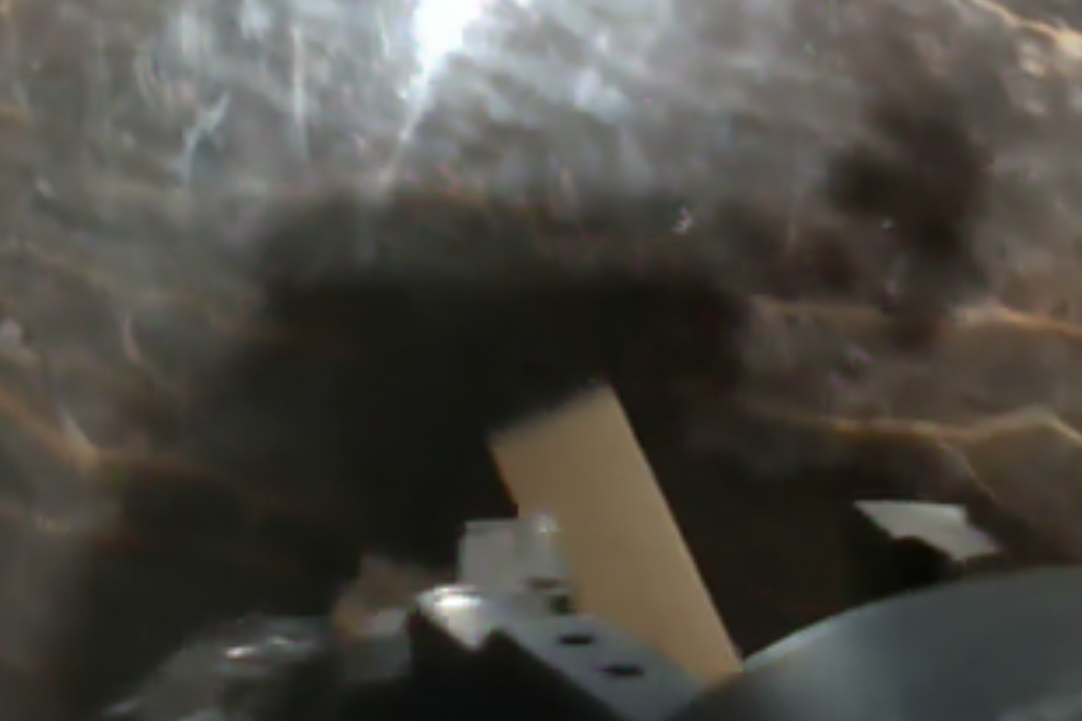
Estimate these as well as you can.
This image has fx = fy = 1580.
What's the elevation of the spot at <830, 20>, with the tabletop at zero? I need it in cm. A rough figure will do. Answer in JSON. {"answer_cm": 0}
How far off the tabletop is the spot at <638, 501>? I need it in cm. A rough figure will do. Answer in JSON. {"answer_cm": 4}
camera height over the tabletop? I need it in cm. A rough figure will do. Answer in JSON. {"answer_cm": 32}
